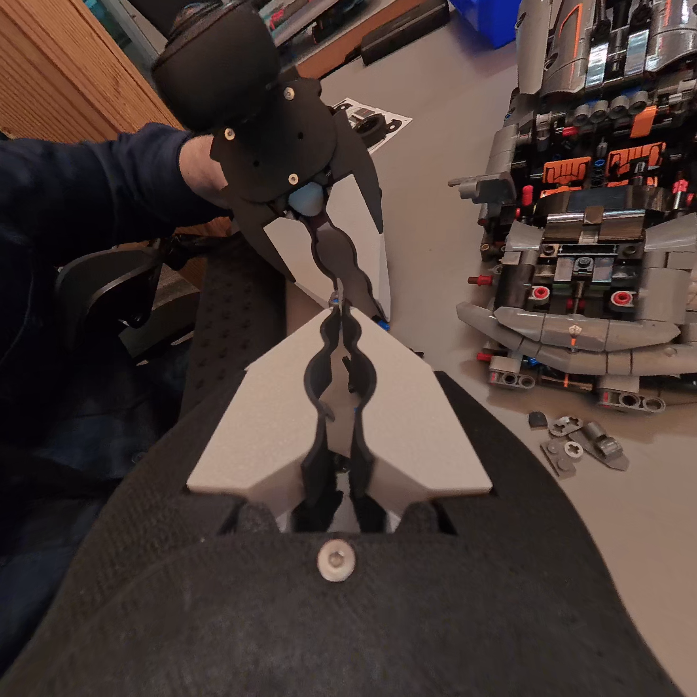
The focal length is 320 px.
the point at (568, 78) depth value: 7.3 inches.
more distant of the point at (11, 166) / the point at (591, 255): The point at (11, 166).
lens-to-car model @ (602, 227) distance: 6.5 inches.
